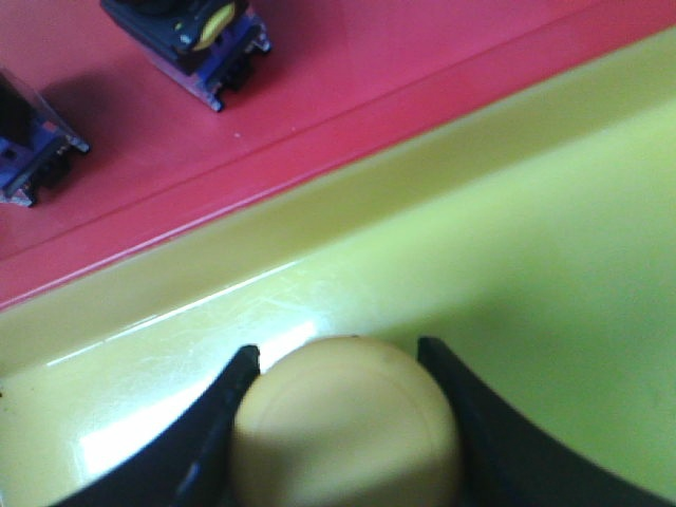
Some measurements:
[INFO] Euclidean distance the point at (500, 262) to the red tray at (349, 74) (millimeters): 80
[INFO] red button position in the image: Red button not visible
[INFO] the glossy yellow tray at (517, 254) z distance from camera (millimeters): 161
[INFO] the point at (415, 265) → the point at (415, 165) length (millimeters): 34
